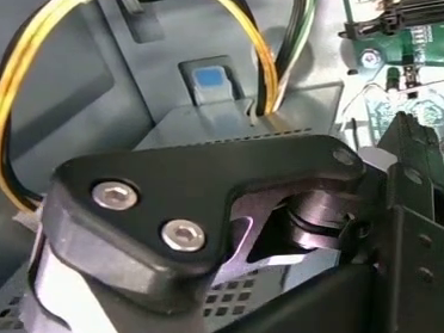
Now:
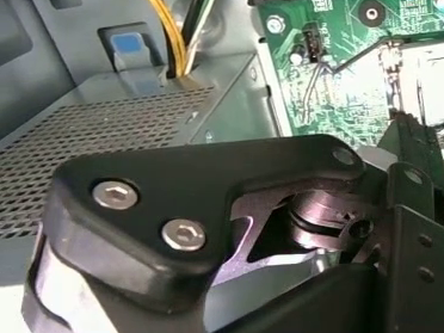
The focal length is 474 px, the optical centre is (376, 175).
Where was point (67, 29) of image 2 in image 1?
[147, 63]
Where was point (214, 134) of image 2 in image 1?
hidden
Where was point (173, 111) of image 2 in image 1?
hidden
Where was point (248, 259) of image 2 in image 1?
on the gripper
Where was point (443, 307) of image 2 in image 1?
on the gripper
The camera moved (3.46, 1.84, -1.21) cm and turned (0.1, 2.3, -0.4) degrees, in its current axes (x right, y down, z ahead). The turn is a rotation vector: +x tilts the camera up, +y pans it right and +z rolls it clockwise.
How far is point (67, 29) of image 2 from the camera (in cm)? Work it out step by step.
Same point in image 1: (147, 63)
Lens distortion: small
Without the rotation = (147, 63) rotated by (-0.1, -2.3, 0.4) degrees = (124, 60)
Disparity in x = 124 - 67 = 57 px
Pixels from centre = 124 - 376 = -252 px
Depth = (focal length * move right - pixels from centre * move ahead) / disparity = (474 * 3.46 - (-252) * (-1.21)) / 57 = (1640.04 - 304.92) / 57 = 1335.12 / 57 = 23.4 cm
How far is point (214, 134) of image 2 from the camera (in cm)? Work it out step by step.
Same point in image 1: hidden, so can't triangulate
Depth by eye: about 17.3 cm
